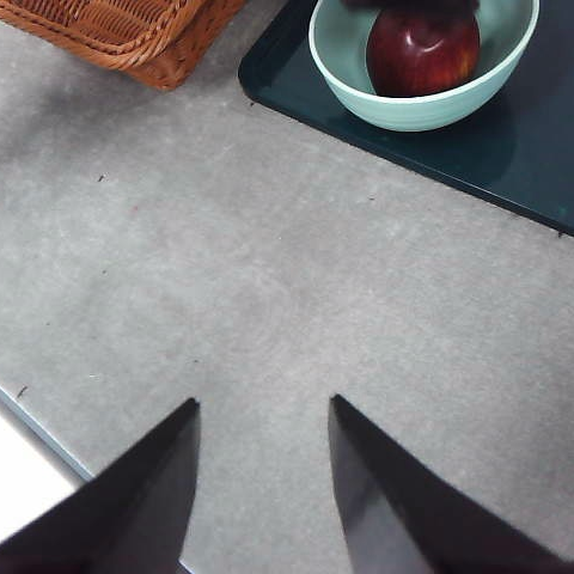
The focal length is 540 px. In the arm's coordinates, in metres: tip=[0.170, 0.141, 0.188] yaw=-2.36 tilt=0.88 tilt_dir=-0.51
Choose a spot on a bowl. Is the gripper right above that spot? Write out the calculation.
Bowl: at (339, 30)
Spot straight below the gripper: (369, 492)
Gap right in the image ≈ 0.011 m, after correcting for the viewing angle (in raw pixels, the point is left of the landing spot)
Gap up in the image ≈ 0.258 m
Image right, in the arm's axes = (cos(yaw), sin(yaw)) = (cos(-2.36), sin(-2.36)) = (-0.710, -0.704)
Image up, in the arm's axes = (-sin(yaw), cos(yaw)) = (0.704, -0.710)
Move = gap right · image right + gap up · image up = 0.011 · (-0.710, -0.704) + 0.258 · (0.704, -0.710) = (0.174, -0.191) m
Goal = tip + move = (0.170, 0.141) + (0.174, -0.191) = (0.344, -0.050) m
Distance to move = √(0.174² + (-0.191)²) = 0.258 m
Lined up (within 0.02 m)? 0.258 ≥ 0.02, so no
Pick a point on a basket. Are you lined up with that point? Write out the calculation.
Basket: at (154, 41)
Spot straight below the gripper: (369, 492)
Gap right in the image ≈ -0.101 m
Gap up in the image ≈ 0.261 m
Image right, in the arm's axes = (cos(yaw), sin(yaw)) = (cos(-2.36), sin(-2.36)) = (-0.710, -0.704)
Image up, in the arm's axes = (-sin(yaw), cos(yaw)) = (0.704, -0.710)
Move = gap right · image right + gap up · image up = -0.101 · (-0.710, -0.704) + 0.261 · (0.704, -0.710) = (0.255, -0.114) m
Goal = tip + move = (0.170, 0.141) + (0.255, -0.114) = (0.425, 0.027) m
Distance to move = √(0.255² + (-0.114)²) = 0.279 m
Lined up (within 0.02 m)? 0.279 ≥ 0.02, so no
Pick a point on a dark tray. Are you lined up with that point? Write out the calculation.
Dark tray: at (545, 152)
Spot straight below the gripper: (369, 492)
Gap right in the image ≈ 0.113 m
Gap up in the image ≈ 0.175 m
Image right, in the arm's axes = (cos(yaw), sin(yaw)) = (cos(-2.36), sin(-2.36)) = (-0.710, -0.704)
Image up, in the arm's axes = (-sin(yaw), cos(yaw)) = (0.704, -0.710)
Move = gap right · image right + gap up · image up = 0.113 · (-0.710, -0.704) + 0.175 · (0.704, -0.710) = (0.043, -0.204) m
Goal = tip + move = (0.170, 0.141) + (0.043, -0.204) = (0.213, -0.063) m
Distance to move = √(0.043² + (-0.204)²) = 0.208 m
Lined up (within 0.02 m)? 0.208 ≥ 0.02, so no
